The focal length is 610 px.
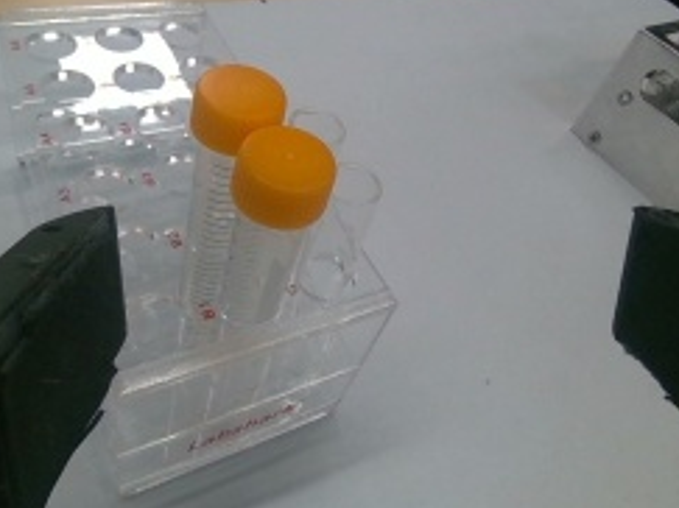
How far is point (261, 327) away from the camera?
153 millimetres

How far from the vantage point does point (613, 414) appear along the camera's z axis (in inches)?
10.08

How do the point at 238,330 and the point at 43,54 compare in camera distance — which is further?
the point at 43,54

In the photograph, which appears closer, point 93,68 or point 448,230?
point 93,68

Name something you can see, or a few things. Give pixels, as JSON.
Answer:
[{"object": "clear plastic rack", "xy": [247, 408]}]

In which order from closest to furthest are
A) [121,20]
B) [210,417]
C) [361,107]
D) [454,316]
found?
[210,417] < [121,20] < [454,316] < [361,107]

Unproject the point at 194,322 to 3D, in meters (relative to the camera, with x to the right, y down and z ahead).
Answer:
(-0.037, 0.017, 0.152)

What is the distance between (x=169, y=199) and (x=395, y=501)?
125 millimetres

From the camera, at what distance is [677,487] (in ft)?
0.79

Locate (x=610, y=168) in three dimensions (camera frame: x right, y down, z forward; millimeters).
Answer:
(161, -51, 369)

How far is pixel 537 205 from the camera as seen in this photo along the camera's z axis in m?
0.33

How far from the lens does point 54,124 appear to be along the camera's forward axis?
182mm

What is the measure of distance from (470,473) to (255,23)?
0.939 feet

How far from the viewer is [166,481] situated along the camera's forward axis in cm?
19.3

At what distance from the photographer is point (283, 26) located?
0.38 m

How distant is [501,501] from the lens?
220mm

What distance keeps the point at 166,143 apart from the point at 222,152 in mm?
65

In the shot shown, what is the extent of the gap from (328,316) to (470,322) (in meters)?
0.12
